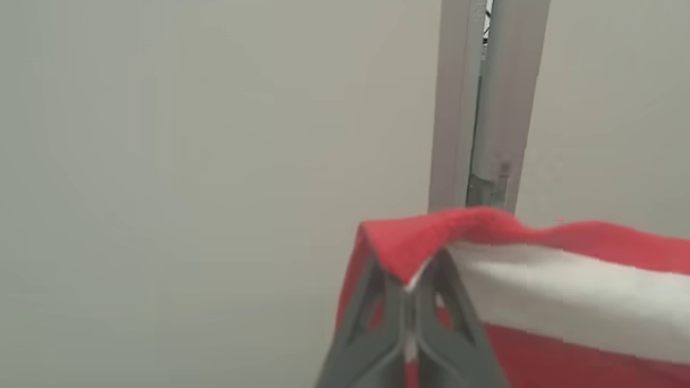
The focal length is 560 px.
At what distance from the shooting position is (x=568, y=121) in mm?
420

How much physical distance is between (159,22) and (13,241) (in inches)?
6.97

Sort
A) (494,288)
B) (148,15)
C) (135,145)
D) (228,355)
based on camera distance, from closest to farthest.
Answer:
1. (494,288)
2. (148,15)
3. (135,145)
4. (228,355)

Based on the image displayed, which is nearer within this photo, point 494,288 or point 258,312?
point 494,288

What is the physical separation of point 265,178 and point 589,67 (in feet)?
0.816

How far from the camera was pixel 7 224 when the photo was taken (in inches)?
14.92

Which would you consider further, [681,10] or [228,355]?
[228,355]

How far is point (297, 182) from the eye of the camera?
0.390m

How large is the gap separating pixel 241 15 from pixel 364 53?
0.080 m

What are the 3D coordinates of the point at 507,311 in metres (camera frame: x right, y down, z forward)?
(0.037, 0.027, 0.121)

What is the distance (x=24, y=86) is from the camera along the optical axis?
0.341 metres

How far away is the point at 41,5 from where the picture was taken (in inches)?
12.66

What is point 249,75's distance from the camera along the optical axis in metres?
0.350

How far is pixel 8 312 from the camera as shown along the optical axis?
40.9 cm

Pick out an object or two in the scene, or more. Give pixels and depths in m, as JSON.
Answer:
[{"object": "pale wall", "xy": [33, 68], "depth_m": 0.336}]

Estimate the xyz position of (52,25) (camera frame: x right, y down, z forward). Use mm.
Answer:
(-159, -92, 326)

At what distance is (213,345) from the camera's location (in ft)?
1.464

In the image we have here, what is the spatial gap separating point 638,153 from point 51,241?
0.433 meters
